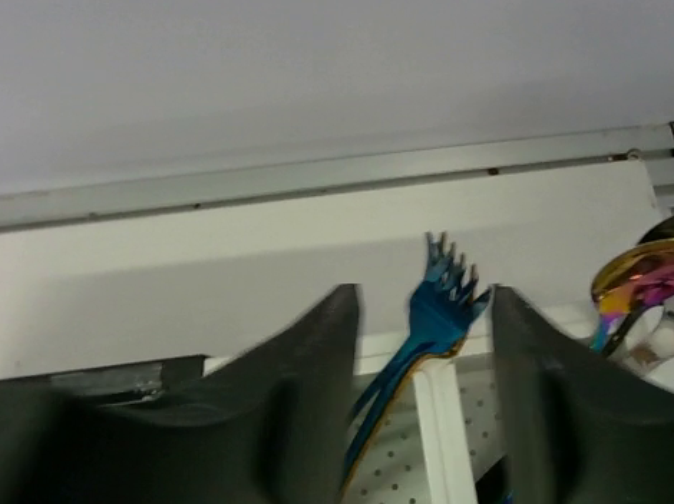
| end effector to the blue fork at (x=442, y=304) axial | 2.8 centimeters |
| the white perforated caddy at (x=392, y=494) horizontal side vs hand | left |
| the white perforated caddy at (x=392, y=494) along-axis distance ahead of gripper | 0.7 centimeters |
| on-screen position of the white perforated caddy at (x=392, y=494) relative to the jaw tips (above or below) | below |
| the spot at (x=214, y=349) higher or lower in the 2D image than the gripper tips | lower |
